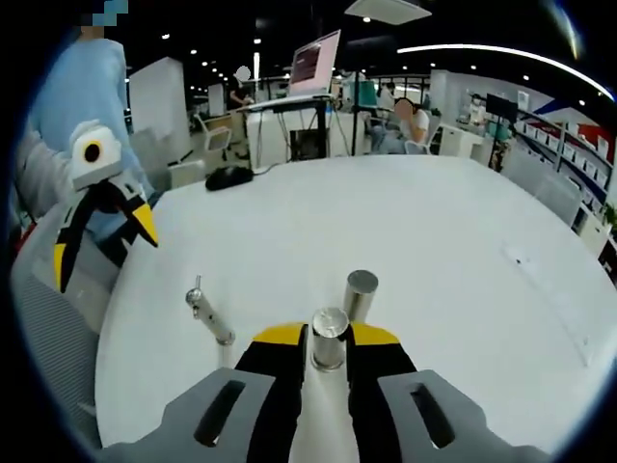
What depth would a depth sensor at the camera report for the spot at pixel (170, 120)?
254.6 cm
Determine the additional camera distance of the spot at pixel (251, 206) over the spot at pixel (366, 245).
7.7 cm
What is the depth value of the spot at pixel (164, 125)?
237.3 cm
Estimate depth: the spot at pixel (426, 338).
14.5 cm
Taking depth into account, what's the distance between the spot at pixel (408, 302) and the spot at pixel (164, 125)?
401.0 cm
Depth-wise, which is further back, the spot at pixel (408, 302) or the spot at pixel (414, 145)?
the spot at pixel (414, 145)
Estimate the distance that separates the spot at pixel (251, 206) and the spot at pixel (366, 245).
19.7 cm
